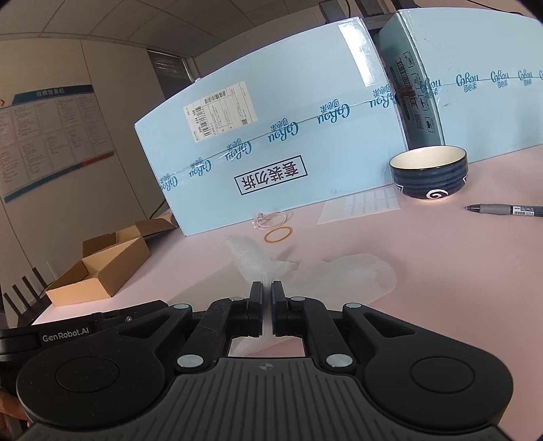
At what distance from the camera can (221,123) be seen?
1.362 feet

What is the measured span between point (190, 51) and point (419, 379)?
180.86 inches

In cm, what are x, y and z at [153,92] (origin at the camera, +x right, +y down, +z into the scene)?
(-135.9, -165.8, 259.5)

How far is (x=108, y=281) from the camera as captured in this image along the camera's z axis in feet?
1.291

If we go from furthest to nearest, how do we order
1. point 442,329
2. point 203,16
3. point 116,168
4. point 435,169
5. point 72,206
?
point 203,16, point 116,168, point 72,206, point 435,169, point 442,329

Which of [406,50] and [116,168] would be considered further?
[116,168]

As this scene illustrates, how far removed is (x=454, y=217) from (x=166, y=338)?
0.291 metres

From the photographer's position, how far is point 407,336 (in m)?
0.061

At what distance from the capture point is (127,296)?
1.225 ft

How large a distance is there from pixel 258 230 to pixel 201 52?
4491 millimetres

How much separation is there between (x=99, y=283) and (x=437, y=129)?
0.638m

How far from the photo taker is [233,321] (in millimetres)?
90

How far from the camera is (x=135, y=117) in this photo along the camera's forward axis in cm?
226.2

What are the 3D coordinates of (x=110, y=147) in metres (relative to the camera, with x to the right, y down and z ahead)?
(-1.380, -0.724, 1.906)

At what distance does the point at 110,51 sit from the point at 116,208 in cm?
185.6

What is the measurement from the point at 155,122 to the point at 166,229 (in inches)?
11.59

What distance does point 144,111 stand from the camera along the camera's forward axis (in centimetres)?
242.4

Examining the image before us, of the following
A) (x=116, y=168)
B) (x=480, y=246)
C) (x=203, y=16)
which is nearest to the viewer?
(x=480, y=246)

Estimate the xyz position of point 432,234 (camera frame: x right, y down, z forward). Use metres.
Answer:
(0.175, 0.007, 0.220)

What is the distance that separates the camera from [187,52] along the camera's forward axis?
3.327 meters

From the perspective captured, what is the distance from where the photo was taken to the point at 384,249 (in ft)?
0.778

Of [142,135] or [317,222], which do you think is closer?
[317,222]

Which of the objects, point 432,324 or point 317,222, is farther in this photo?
point 317,222
